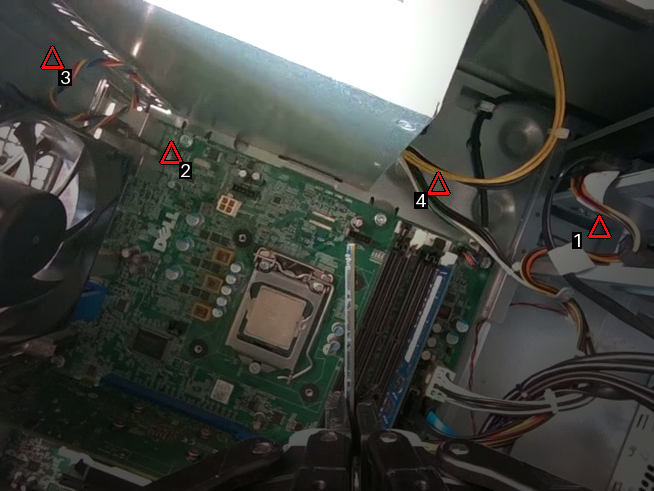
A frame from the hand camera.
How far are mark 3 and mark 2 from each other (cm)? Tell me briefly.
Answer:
Mark 3 and mark 2 are 9.1 cm apart.
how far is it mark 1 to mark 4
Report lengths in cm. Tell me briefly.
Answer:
Mark 1 and mark 4 sit about 11.1 cm from each other.
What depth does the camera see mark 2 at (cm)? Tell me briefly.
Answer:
From where the picture was taken, mark 2 is about 25.4 cm away.
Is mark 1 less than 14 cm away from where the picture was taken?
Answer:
no
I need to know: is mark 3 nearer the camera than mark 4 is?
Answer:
yes
